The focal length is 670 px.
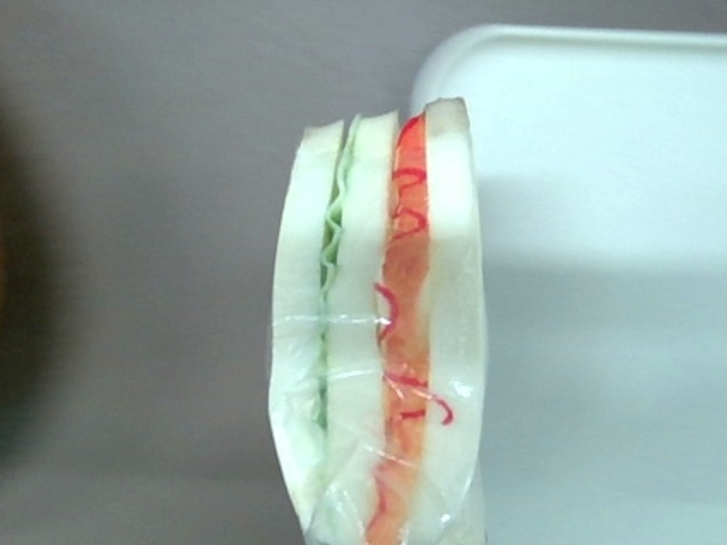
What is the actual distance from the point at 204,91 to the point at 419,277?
20.3 centimetres

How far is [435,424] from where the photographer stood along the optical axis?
127mm

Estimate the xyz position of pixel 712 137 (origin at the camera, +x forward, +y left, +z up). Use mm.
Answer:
(277, -150, 58)

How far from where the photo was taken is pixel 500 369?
0.308m

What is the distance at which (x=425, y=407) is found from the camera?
0.129 m

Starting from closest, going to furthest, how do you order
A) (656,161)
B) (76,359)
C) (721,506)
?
(656,161), (721,506), (76,359)

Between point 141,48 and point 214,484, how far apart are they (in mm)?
211

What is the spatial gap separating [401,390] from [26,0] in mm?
275

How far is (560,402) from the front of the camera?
306mm

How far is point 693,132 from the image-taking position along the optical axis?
278 millimetres

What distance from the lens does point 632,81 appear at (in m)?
0.278

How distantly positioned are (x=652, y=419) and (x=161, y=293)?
243 mm

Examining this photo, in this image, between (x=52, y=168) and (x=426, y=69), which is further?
(x=52, y=168)

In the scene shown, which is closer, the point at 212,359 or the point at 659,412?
the point at 659,412

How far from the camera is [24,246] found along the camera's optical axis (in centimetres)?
33.2

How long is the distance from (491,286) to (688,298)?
0.090 meters

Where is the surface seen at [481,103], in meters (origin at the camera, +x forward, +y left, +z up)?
(0.288, -0.051, 0.072)

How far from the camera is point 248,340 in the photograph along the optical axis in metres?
0.326

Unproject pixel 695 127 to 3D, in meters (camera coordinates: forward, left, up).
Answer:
(0.277, -0.142, 0.062)

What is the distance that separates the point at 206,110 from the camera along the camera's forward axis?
1.015 feet

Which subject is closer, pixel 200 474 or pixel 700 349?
pixel 700 349

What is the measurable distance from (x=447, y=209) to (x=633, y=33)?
177 millimetres

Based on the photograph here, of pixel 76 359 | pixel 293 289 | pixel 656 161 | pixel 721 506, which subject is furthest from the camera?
pixel 76 359
